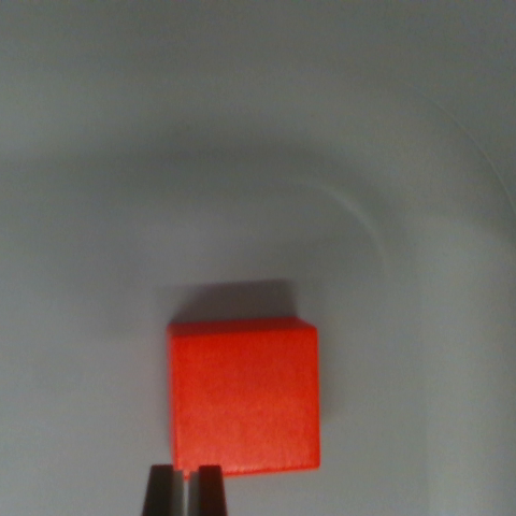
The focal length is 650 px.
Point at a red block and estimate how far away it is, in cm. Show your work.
Position in the image: (244, 375)
Opposite edges: (242, 320), (248, 473)
Size in the image = √((248 − 242)² + (473 − 320)²) = 153 px
Real size ≈ 4.5 cm
Depth = focal length × real size ÷ size in the image = 650 × 4.5 ÷ 153 = 19.1 cm
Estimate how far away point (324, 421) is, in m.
0.218
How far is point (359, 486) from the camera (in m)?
0.221
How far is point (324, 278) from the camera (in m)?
0.214
